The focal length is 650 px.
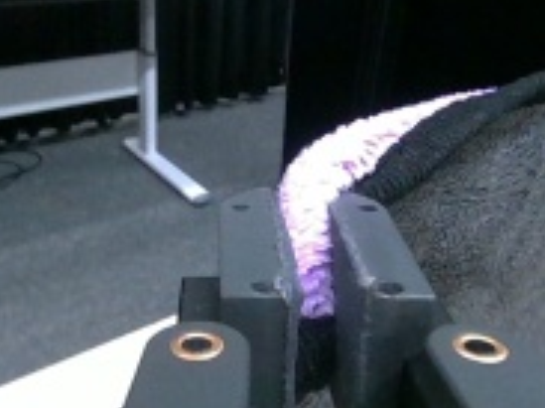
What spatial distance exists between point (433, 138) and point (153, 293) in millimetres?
1614

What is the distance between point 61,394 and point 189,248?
1.427 m

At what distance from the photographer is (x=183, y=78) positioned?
278.1cm

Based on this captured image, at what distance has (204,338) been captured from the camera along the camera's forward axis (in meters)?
0.072

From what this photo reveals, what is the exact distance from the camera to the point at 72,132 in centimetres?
252.9

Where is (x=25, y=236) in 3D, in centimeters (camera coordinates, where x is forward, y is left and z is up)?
(187.0, 72.8, -9.6)

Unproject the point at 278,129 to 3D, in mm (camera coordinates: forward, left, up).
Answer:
(2748, -22, 316)

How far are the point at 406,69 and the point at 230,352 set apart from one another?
120.3cm

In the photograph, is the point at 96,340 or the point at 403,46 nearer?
the point at 403,46

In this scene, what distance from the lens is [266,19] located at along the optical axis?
2.912 m

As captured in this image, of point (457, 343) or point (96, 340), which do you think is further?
point (96, 340)

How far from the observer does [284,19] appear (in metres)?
2.973

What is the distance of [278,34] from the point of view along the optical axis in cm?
300.4

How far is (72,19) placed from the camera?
2.186 meters

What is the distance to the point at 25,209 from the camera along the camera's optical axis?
200.0 cm

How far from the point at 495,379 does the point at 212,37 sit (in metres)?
2.812

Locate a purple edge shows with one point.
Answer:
[323, 180]

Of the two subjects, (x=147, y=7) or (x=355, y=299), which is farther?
(x=147, y=7)
